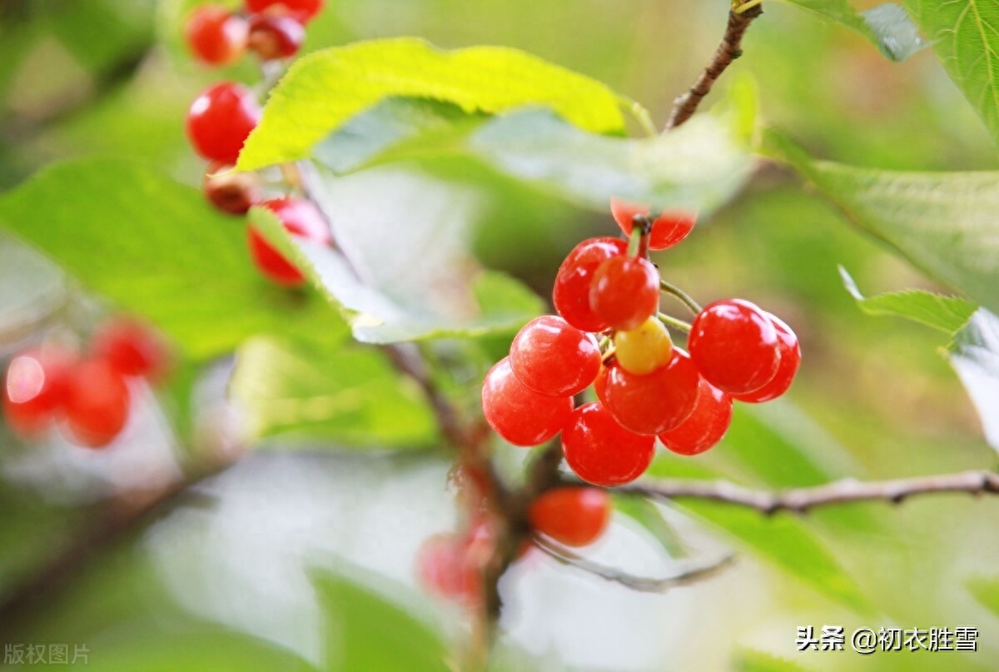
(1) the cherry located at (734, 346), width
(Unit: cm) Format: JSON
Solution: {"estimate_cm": 1.4}
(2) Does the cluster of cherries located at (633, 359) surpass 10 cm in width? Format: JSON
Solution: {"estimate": false}
